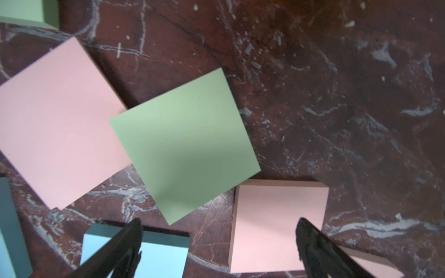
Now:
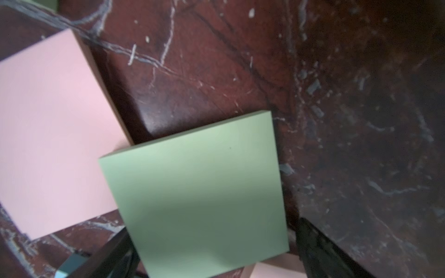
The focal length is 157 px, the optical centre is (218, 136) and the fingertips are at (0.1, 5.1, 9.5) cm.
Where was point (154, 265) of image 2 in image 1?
[166, 205]
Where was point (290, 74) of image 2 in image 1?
[230, 43]
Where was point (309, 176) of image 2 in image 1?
[263, 114]
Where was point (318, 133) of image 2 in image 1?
[260, 81]
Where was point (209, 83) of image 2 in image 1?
[177, 60]
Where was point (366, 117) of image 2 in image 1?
[289, 63]
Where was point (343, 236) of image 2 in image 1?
[300, 156]
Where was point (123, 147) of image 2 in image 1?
[124, 110]
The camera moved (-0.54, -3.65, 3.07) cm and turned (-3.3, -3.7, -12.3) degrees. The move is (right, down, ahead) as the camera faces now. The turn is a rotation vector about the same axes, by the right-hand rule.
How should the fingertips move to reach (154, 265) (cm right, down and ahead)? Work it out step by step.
In image 1: (166, 205)
Lens distortion: small
Corrected for the turn = (166, 205) rotated by (3.3, 3.7, 12.3) degrees = (166, 182)
Shift in y = 182 - 265 = -83 px
Pixels from centre = 182 - 136 = 46 px
Depth = (focal length × move down - pixels from centre × move ahead) / shift = (157 × (-3.65) - 46 × 3.07) / (-83) = (-573.05 - 141.22) / (-83) = -714.27 / (-83) = 8.6 cm
Right of the camera ≈ -3.5 cm
Down from the camera ≈ 6.6 cm
From the fingertips = (right, down, depth) - fingertips = (-3.5, 6.6, 8.6) - (0.1, 5.1, 9.5) = (-3.6, 1.5, -0.9) cm
Is that point where the fingertips would close? maybe
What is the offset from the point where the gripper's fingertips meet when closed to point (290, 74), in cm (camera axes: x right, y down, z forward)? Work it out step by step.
In image 1: (230, 43)
Lens distortion: small, but non-square pixels can throw off triangulation
Depth ≈ 7.7 cm
Right of the camera ≈ 3.5 cm
Down from the camera ≈ -2.9 cm
From the fingertips = (right, down, depth) - fingertips = (3.5, -2.9, 7.7) - (0.1, 5.1, 9.5) = (3.4, -8.0, -1.8) cm
Is that point where the fingertips would close? no
